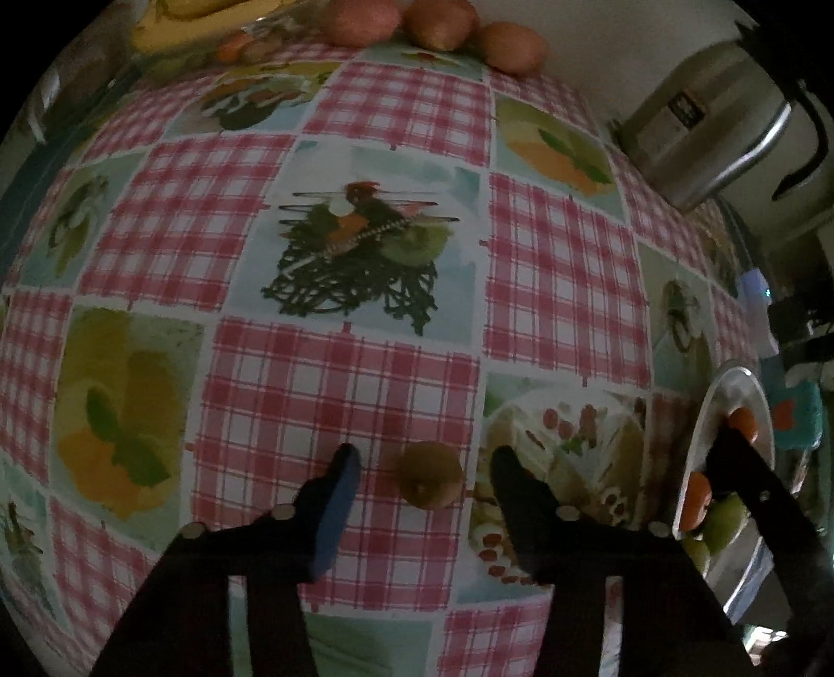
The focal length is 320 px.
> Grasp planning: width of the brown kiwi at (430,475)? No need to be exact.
3 cm or so.
